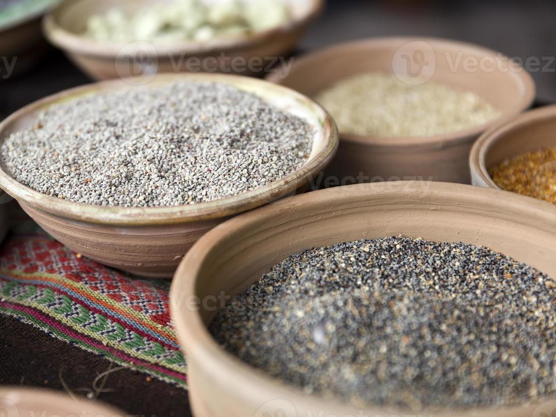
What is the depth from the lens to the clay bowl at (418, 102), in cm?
95.3
